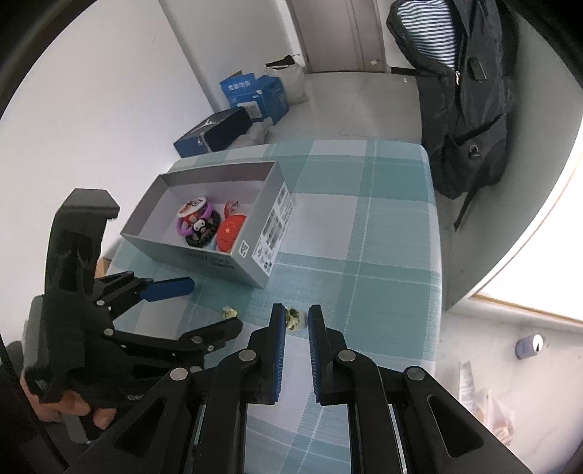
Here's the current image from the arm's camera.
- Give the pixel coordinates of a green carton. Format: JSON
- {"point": null}
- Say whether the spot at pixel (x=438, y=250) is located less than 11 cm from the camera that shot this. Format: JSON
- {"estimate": false}
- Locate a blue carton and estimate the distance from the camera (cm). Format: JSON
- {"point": [255, 95], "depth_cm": 106.3}
